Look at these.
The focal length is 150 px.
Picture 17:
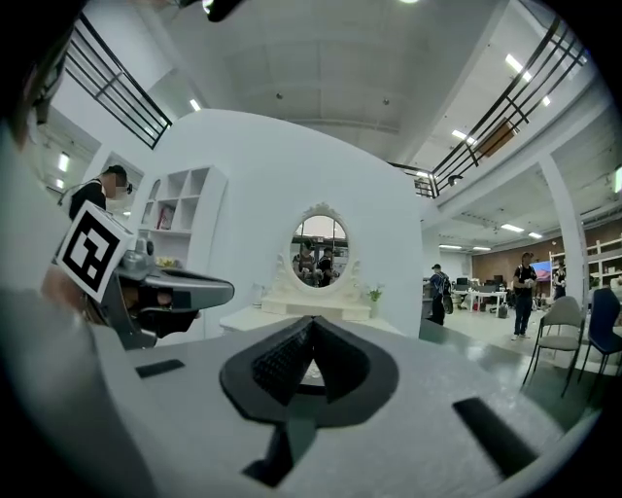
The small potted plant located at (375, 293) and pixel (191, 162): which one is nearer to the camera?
The small potted plant located at (375, 293).
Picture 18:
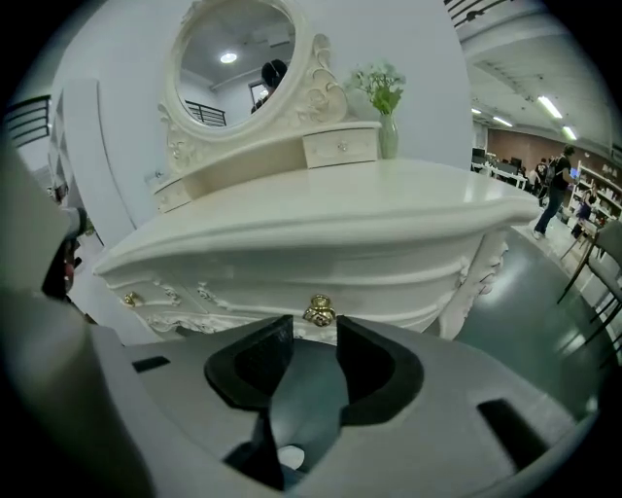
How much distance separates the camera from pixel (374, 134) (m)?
0.28 m.
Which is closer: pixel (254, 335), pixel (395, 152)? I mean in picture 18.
Pixel (254, 335).
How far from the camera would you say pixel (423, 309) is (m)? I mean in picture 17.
3.41 m.
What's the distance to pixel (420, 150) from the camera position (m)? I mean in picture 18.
0.38 m.
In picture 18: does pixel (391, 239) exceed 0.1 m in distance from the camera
No.
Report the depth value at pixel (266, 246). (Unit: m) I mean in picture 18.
0.09 m.
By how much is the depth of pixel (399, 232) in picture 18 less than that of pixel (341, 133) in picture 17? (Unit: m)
4.52 m.
